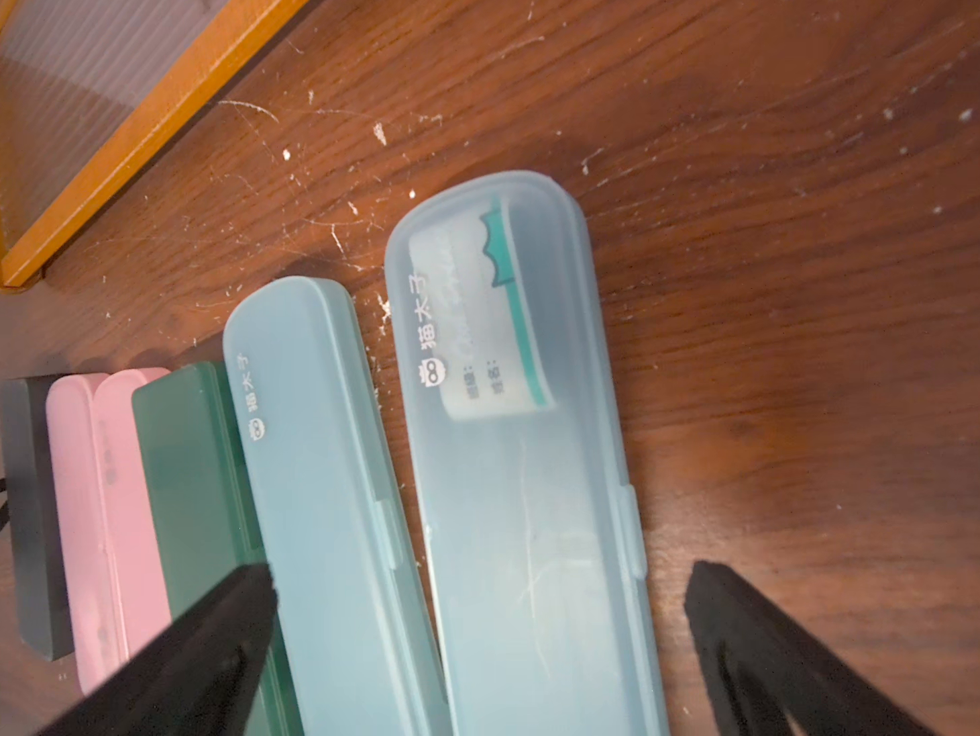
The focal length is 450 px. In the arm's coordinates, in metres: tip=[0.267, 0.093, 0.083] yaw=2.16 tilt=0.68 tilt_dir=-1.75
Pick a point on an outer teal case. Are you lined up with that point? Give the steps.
Outer teal case: pixel (523, 453)
Spot straight below the gripper: (550, 505)
Offset right in the image ≈ -0.009 m
Offset up in the image ≈ 0.015 m
Image right, in the arm's axes = (cos(yaw), sin(yaw)) = (cos(2.16), sin(2.16)) = (-0.556, 0.831)
Image up, in the arm's axes = (-sin(yaw), cos(yaw)) = (-0.831, -0.556)
Move = offset right · image right + offset up · image up = -0.009 · (-0.556, 0.831) + 0.015 · (-0.831, -0.556) = (-0.007, -0.016) m
Target = tip + move = (0.267, 0.093) + (-0.007, -0.016) = (0.260, 0.077) m
Distance to move = √((-0.007)² + (-0.016)²) = 0.017 m
Lined up (within 0.02 m)? 0.017 < 0.02, so yes
